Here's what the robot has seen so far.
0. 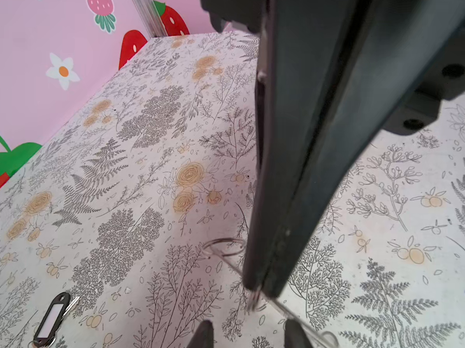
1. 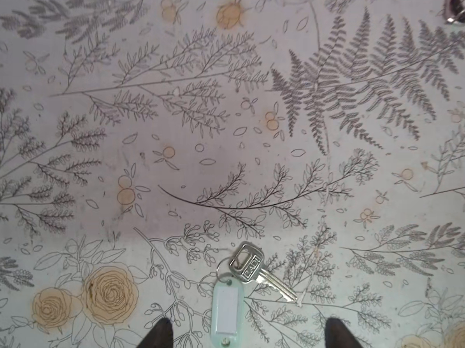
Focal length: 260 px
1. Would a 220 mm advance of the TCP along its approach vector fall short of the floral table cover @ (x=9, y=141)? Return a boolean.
False
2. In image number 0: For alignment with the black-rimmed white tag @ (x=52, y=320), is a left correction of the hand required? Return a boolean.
True
